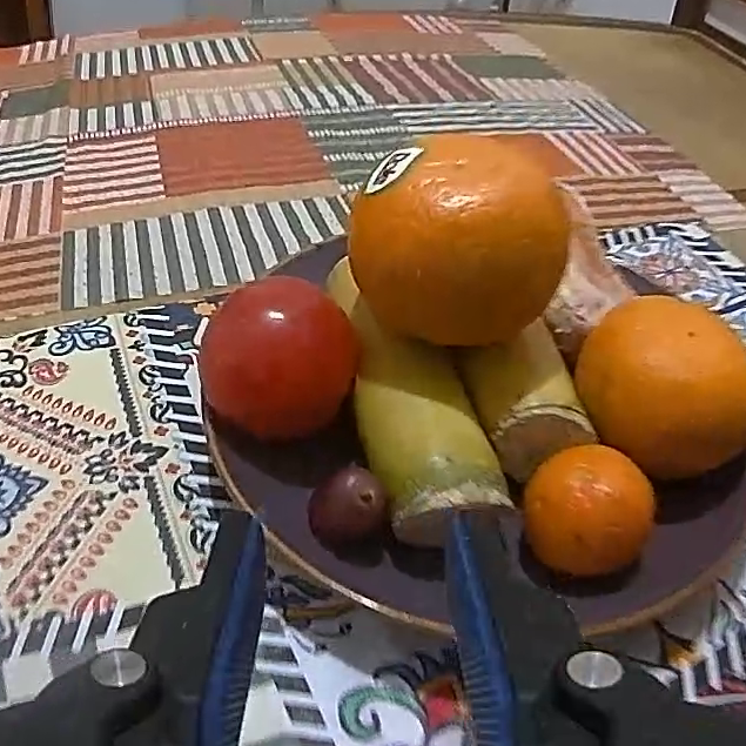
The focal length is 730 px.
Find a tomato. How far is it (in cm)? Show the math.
Position in the image: (276, 358)
Edge pixels: (241, 427), (317, 286)
Span in the image = sqrt((317 - 241)^2 + (427 - 286)^2) = 160 px
Actual span ≈ 4.7 cm
Distance = focal length * actual span / span in the image = 730 * 4.7 / 160 = 21.4 cm
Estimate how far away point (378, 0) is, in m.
2.040
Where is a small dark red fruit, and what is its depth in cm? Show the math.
Position in the image: (348, 506)
Edge pixels: (327, 478), (366, 538)
Span in the image = sqrt((366 - 327)^2 + (538 - 478)^2) = 72 px
Actual span ≈ 1.9 cm
Distance = focal length * actual span / span in the image = 730 * 1.9 / 72 = 19.3 cm
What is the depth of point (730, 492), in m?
0.210
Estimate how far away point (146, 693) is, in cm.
7.4
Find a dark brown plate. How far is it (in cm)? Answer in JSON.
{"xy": [707, 517], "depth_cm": 20.6}
